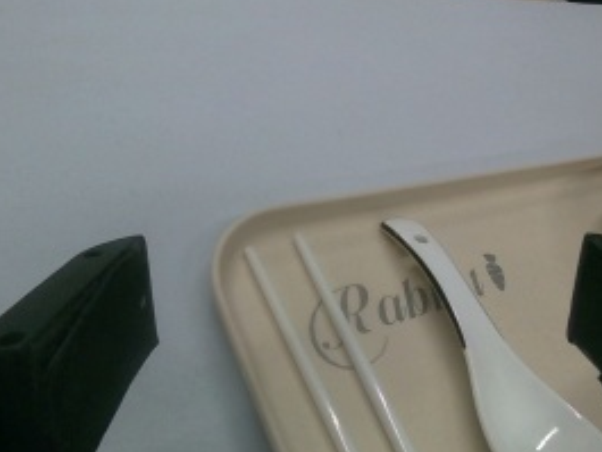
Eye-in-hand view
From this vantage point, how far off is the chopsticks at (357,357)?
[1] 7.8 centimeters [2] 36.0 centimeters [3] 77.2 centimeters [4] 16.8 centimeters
4
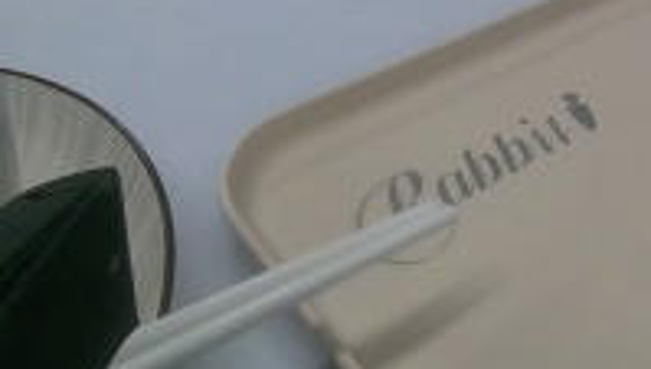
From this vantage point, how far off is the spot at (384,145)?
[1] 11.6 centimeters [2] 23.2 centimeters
2
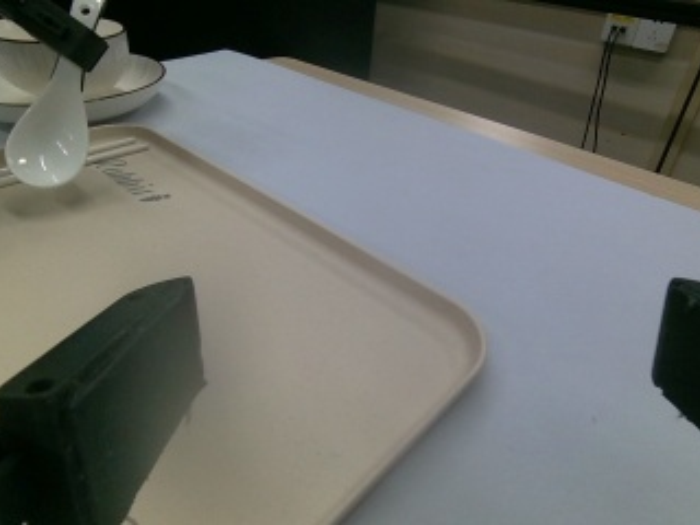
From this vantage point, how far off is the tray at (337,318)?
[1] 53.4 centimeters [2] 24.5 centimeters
2
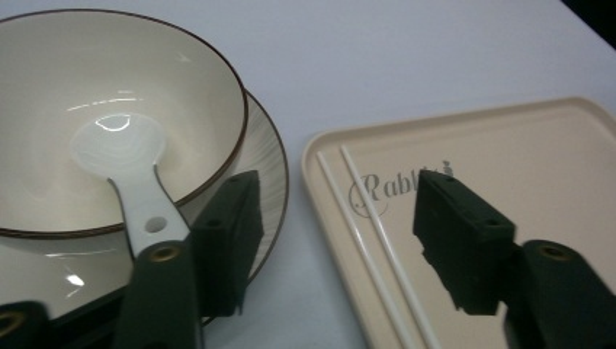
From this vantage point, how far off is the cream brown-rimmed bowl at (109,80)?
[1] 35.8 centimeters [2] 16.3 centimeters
2
